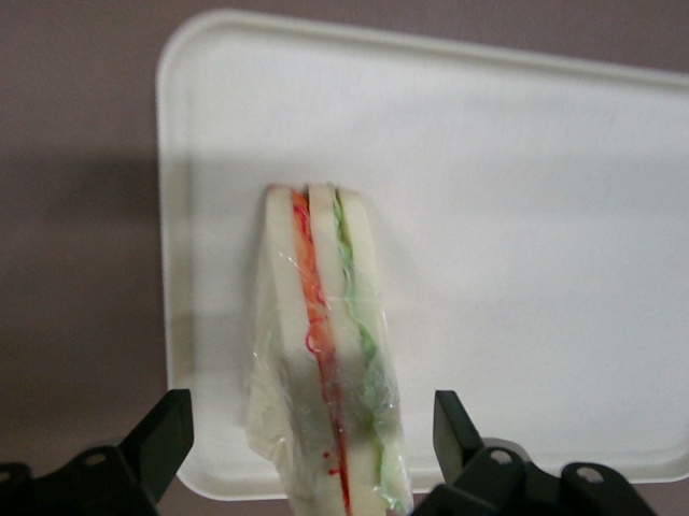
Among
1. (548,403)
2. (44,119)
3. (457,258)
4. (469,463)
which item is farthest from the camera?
(548,403)

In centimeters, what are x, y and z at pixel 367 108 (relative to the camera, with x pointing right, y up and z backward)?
(1.0, 7.8, -20.9)

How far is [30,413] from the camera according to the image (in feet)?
0.76

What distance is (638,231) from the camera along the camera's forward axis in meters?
0.25

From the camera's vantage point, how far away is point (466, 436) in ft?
0.38

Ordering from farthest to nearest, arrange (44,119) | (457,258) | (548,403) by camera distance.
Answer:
1. (548,403)
2. (457,258)
3. (44,119)

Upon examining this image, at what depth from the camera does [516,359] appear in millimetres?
268

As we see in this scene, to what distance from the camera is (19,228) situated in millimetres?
204

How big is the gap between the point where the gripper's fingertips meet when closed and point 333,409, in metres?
0.008

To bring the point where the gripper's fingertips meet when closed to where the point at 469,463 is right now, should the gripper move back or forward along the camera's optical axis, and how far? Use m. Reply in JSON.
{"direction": "back", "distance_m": 0.058}

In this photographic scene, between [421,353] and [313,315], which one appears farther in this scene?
[421,353]

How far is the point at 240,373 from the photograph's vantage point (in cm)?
24.1

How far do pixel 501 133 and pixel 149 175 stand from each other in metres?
0.18

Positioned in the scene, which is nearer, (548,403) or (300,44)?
(300,44)

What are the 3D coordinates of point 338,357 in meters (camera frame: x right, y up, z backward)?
(-0.004, -0.037, -0.166)

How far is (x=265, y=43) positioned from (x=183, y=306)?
0.457 feet

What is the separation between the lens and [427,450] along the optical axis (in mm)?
278

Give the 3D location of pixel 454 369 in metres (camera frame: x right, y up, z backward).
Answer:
(0.068, -0.067, -0.263)

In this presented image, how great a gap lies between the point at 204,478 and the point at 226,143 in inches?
7.89

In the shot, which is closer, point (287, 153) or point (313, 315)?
point (313, 315)

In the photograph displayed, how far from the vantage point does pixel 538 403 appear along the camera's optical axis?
0.923 ft

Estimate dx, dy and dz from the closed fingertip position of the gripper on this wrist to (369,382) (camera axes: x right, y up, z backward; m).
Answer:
(0.021, 0.005, -0.002)

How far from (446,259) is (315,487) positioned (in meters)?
0.14

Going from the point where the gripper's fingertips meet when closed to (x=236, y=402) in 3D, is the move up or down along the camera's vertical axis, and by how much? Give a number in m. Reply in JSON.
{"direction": "down", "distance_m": 0.030}

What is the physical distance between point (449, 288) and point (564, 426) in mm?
143

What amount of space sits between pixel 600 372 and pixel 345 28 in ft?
0.88

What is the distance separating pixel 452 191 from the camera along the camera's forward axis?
22.8 centimetres
